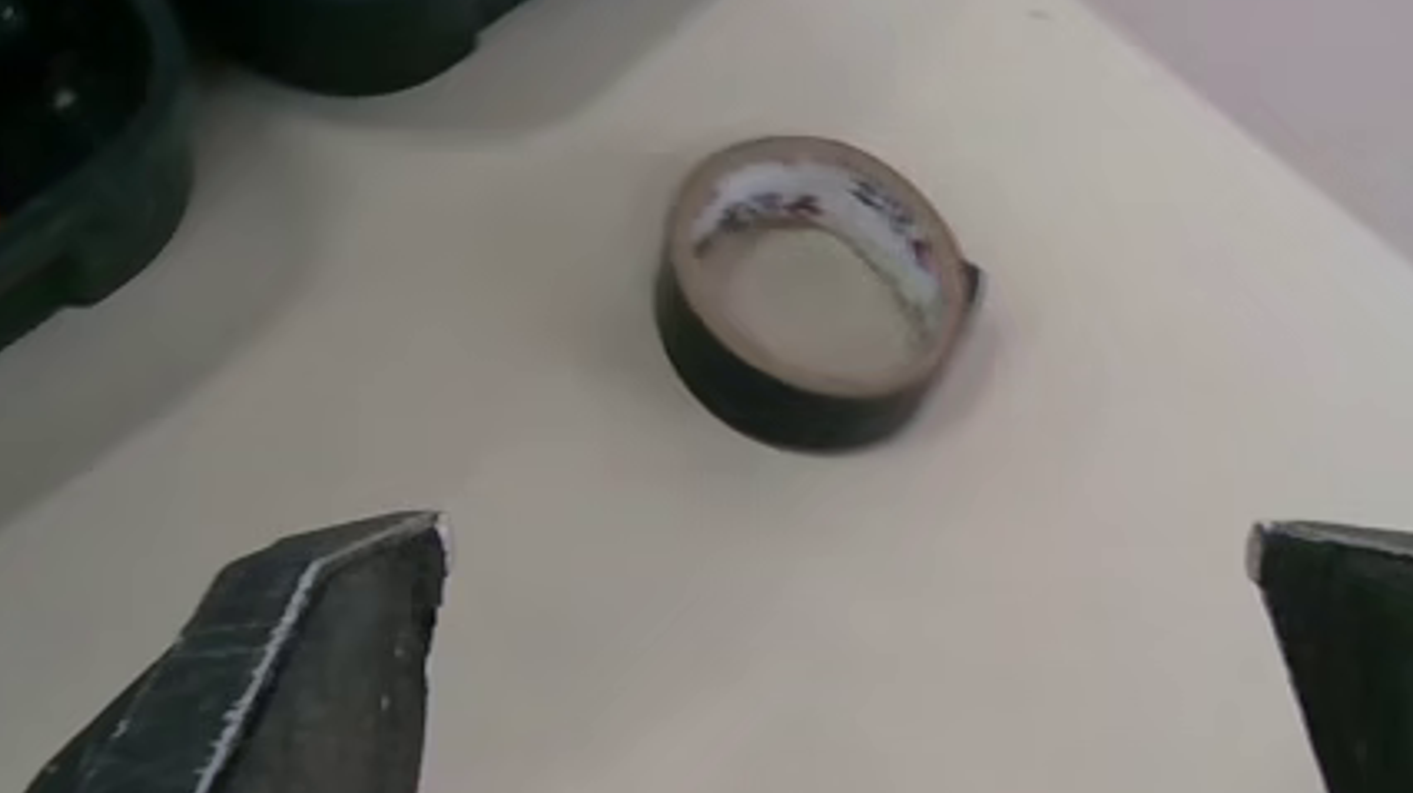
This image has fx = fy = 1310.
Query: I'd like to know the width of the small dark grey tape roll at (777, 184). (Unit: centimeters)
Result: About 5.1 centimeters.
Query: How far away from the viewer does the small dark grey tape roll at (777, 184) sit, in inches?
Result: About 9.0 inches.
